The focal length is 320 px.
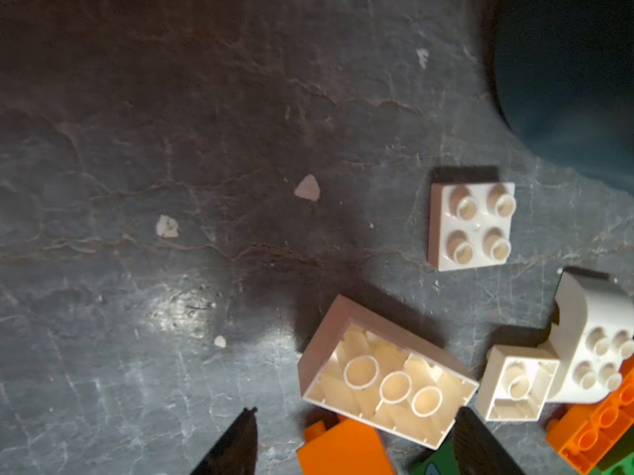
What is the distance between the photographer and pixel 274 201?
0.115 metres

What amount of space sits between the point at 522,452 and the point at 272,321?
0.532 feet

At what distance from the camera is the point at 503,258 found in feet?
0.383

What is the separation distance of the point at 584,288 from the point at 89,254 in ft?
0.640

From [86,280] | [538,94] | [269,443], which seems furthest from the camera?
[269,443]

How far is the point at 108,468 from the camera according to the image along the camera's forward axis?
13.0 cm

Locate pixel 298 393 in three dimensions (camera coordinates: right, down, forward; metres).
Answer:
(-0.007, 0.062, 0.136)

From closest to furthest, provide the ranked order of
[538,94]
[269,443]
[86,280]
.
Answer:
[538,94] < [86,280] < [269,443]

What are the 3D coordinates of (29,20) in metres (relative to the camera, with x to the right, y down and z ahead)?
(-0.076, -0.054, 0.096)

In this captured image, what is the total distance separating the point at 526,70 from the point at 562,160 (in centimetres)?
3.3

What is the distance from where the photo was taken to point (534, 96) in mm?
91

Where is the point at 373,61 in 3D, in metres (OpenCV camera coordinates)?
(0.020, -0.057, 0.108)

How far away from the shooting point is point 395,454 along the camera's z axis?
0.498 ft

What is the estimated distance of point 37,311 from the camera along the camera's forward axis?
11.4cm

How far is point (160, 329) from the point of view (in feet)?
0.395

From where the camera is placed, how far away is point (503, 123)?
0.120 metres

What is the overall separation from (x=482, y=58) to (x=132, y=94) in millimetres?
118

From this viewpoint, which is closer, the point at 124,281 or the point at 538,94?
the point at 538,94

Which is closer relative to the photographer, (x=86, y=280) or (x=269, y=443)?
(x=86, y=280)

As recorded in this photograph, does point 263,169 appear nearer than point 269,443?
Yes

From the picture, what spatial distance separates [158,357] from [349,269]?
0.249 feet

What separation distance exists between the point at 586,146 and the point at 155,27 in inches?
5.03

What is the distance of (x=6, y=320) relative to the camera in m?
0.113
